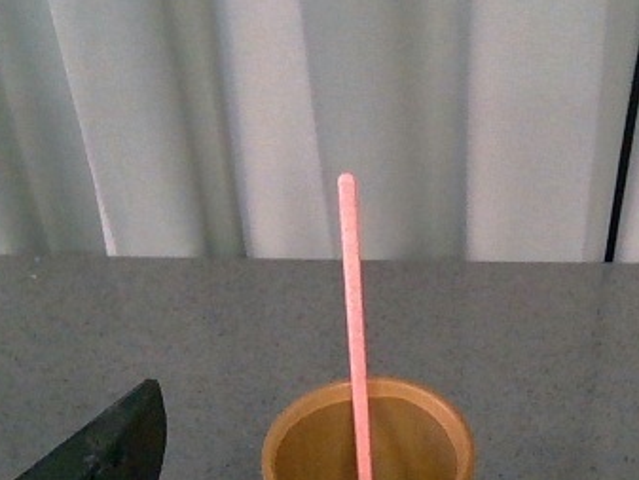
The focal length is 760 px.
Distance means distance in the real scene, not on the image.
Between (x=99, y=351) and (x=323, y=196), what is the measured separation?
20.5 cm

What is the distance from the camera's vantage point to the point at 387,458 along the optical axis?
326mm

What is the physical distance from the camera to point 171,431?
48.6 centimetres

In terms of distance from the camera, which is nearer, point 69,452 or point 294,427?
point 69,452

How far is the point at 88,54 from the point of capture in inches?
22.54

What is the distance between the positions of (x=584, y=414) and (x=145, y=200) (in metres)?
0.387

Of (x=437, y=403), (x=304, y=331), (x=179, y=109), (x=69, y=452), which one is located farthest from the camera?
(x=179, y=109)

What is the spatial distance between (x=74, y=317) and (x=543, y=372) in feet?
1.158

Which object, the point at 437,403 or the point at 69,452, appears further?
the point at 437,403

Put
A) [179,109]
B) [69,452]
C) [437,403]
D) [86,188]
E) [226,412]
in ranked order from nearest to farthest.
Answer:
[69,452], [437,403], [226,412], [179,109], [86,188]

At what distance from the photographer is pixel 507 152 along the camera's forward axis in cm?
58.3

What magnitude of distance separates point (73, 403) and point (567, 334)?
346mm

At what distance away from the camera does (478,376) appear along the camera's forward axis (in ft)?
1.662

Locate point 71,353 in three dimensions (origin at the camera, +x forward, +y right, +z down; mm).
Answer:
(561, -176, 81)

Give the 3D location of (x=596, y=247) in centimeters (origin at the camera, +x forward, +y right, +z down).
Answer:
(62.4, 23.6, 0.6)

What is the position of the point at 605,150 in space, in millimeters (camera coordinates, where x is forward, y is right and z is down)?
(576, 226, -71)

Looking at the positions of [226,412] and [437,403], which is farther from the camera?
[226,412]

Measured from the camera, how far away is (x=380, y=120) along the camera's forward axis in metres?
0.590

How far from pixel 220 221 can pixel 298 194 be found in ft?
0.319

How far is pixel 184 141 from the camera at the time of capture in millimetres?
631

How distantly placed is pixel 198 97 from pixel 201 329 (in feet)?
0.622

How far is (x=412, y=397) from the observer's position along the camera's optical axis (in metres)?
0.307

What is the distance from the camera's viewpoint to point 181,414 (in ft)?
1.636
